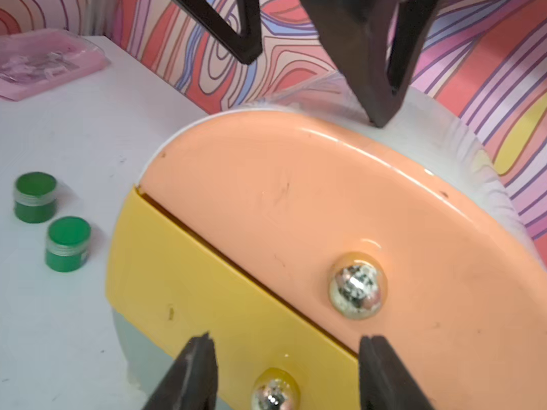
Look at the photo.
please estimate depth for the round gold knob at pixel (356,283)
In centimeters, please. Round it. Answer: Approximately 13 centimeters.
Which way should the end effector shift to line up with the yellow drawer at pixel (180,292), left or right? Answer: Left.
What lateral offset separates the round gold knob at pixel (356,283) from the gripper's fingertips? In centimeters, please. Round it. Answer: 2 centimeters right.
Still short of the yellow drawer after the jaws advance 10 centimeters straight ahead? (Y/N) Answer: N.
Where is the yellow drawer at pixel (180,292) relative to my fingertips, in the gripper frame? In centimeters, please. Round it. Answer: 6 centimeters left; 4 centimeters down; 6 centimeters forward.
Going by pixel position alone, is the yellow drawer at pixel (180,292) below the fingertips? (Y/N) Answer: N.
